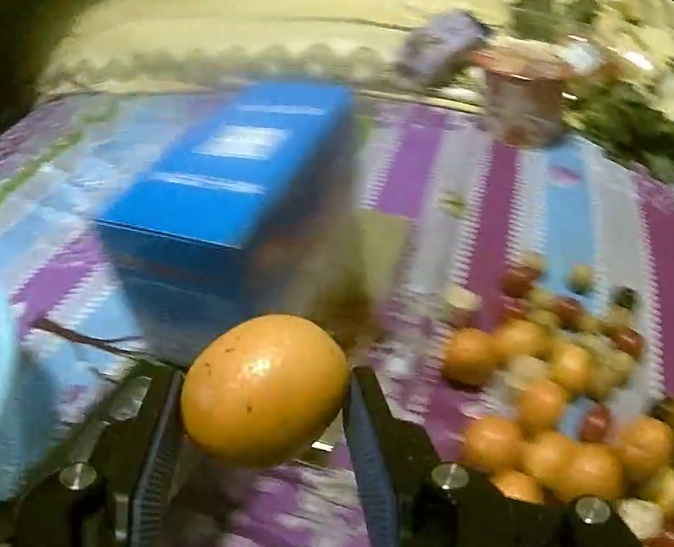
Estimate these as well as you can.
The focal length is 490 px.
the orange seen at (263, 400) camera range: 103 millimeters
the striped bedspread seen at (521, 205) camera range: 503 millimeters
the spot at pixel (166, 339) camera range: 256 millimeters
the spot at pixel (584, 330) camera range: 362 millimeters
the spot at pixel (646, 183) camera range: 513 millimeters
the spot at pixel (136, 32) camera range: 854 millimeters
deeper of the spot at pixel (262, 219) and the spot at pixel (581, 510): the spot at pixel (262, 219)
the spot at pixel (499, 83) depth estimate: 545 millimeters
